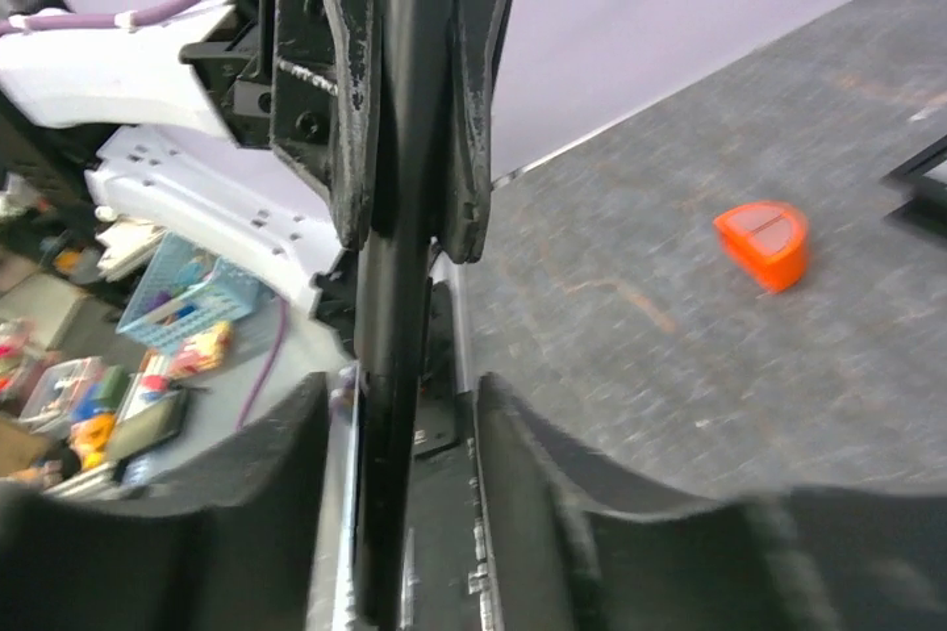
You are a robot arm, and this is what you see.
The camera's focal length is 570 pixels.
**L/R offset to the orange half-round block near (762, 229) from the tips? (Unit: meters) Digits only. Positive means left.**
-0.246

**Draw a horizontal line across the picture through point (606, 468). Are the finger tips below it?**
no

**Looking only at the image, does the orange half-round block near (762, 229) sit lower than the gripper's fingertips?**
no

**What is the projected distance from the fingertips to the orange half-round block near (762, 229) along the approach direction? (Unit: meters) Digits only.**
0.213

